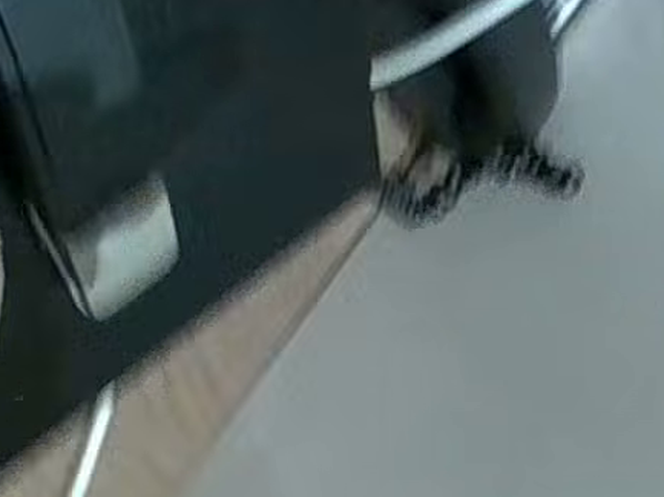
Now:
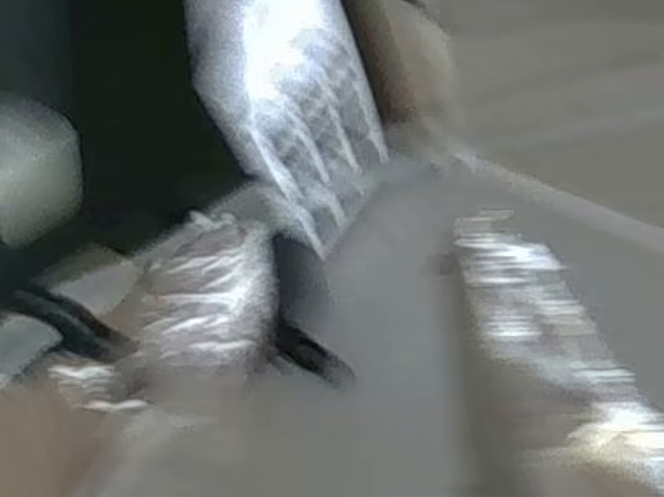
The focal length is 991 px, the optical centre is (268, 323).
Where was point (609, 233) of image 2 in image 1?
out of view
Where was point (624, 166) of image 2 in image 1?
out of view
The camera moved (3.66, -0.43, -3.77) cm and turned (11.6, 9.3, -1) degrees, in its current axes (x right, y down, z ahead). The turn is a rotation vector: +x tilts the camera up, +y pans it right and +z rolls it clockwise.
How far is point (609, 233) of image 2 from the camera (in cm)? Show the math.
Match in image 1: out of view, so can't triangulate
Estimated depth ≈ 55.4 cm
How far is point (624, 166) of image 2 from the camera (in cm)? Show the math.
Match in image 1: out of view, so can't triangulate
Estimated depth ≈ 49.1 cm
